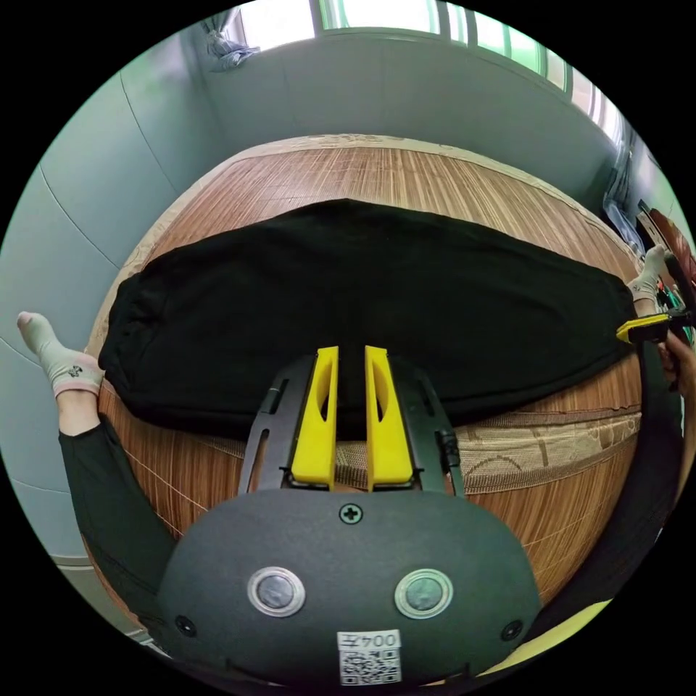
**Is the point at (307, 293) at less than 40 centimeters from the camera?**
yes

**Is the point at (349, 182) at less than 90 centimeters from the camera?**
yes

**Is the point at (478, 330) at less than 44 centimeters from the camera?**
yes

